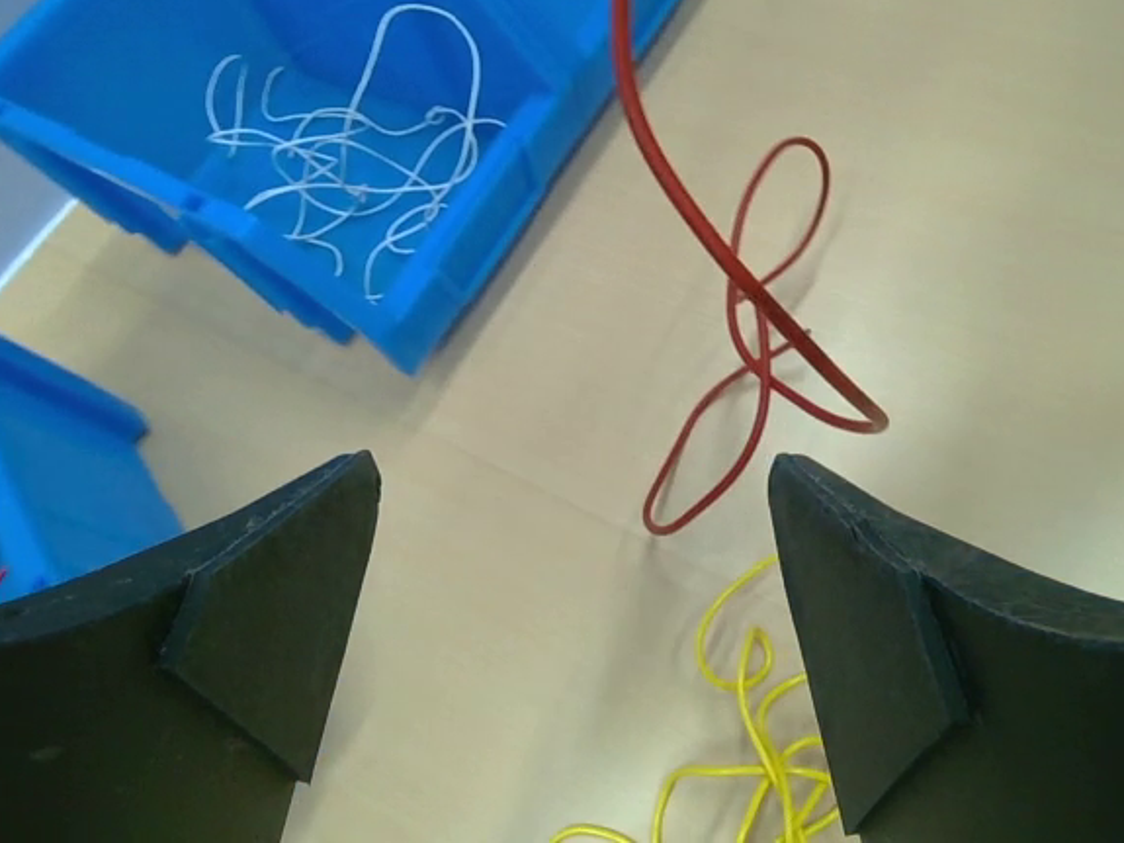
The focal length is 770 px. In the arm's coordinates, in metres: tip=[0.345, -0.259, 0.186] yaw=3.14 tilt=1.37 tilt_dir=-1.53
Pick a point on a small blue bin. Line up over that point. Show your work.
Small blue bin: pixel (94, 88)
Going straight down, the gripper lands at: (687, 621)
Error right in the picture ≈ -0.269 m
Error up in the picture ≈ 0.254 m
Picture right, in the arm's axes = (cos(yaw), sin(yaw)) = (cos(3.14), sin(3.14)) = (-1.000, 0.002)
Picture up, in the arm's axes = (-sin(yaw), cos(yaw)) = (-0.002, -1.000)
Move = error right × picture right + error up × picture up = -0.269 × (-1.000, 0.002) + 0.254 × (-0.002, -1.000) = (0.268, -0.255) m
Target = tip + move = (0.345, -0.259) + (0.268, -0.255) = (0.613, -0.514) m
Distance to move = √(0.268² + (-0.255)²) = 0.370 m
Lined up before moving (within 0.02 m)? 0.370 ≥ 0.02, so no
